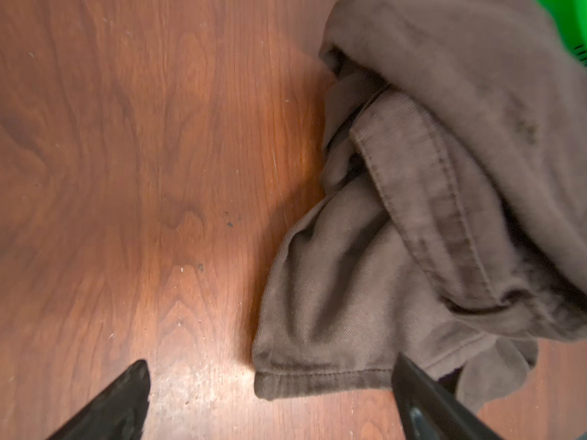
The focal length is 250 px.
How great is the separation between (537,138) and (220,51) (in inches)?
7.46

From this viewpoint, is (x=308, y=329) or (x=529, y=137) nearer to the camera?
(x=529, y=137)

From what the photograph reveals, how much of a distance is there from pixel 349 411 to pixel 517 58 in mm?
253

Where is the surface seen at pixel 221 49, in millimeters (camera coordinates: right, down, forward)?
(-52, -113, 174)

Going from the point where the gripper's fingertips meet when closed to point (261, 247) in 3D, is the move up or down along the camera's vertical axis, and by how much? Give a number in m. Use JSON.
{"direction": "up", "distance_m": 0.033}

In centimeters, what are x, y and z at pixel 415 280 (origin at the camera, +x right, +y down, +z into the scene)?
(7.5, 3.6, 16.0)

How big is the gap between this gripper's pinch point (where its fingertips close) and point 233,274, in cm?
8.6

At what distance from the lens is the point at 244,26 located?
183 millimetres

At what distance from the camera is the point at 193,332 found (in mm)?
157

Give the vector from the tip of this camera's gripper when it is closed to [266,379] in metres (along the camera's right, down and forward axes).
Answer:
(-0.011, 0.050, 0.072)

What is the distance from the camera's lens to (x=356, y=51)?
0.156 meters

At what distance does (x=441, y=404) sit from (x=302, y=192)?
0.151 meters

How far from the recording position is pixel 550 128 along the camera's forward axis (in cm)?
13.0

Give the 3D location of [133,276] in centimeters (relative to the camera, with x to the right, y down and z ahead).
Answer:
(-9.8, 3.2, 14.2)

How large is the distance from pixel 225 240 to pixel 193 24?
140 mm

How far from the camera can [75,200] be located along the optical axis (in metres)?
0.130

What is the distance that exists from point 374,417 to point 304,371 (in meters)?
0.105

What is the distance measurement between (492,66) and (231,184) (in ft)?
0.518

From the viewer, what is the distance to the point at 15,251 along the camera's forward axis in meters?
0.117

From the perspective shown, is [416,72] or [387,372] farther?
[387,372]

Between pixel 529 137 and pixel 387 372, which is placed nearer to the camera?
pixel 529 137

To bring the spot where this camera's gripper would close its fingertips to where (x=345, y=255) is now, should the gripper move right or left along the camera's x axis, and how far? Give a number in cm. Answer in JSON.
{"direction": "right", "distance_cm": 4.3}

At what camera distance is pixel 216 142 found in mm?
169

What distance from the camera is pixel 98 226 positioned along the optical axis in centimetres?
13.4

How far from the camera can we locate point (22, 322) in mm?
117
